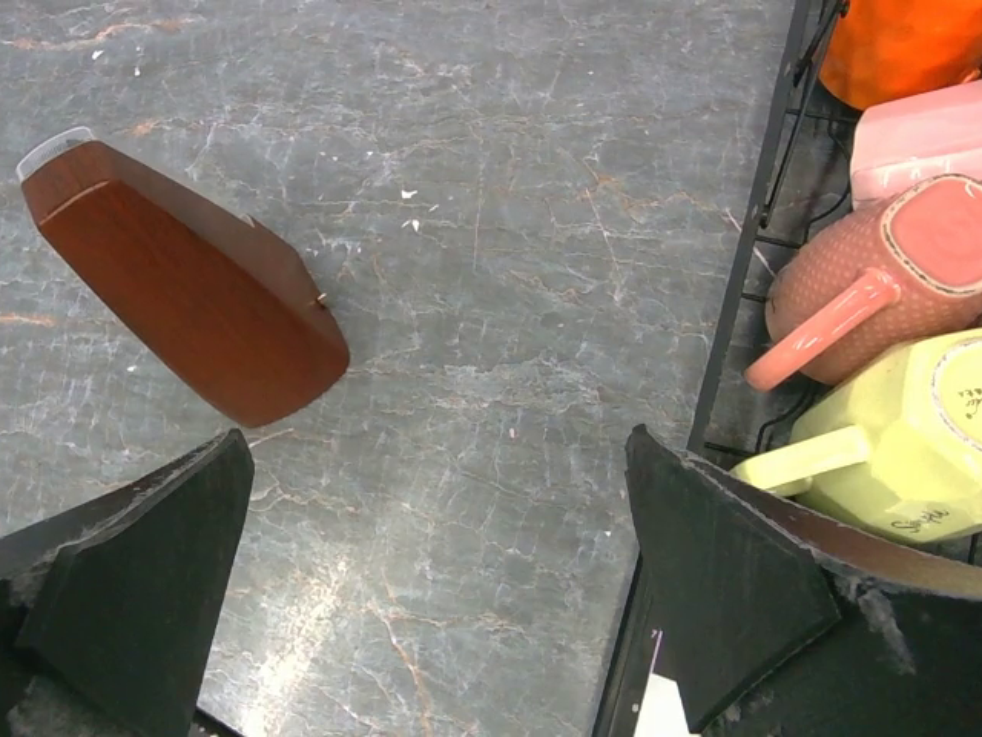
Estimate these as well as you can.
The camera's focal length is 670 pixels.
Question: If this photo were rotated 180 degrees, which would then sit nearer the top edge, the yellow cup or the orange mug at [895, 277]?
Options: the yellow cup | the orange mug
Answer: the yellow cup

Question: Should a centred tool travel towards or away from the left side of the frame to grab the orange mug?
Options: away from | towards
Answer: away from

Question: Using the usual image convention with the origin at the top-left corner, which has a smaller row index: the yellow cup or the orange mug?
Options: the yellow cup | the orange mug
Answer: the orange mug

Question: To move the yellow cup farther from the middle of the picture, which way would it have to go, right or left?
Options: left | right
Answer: right

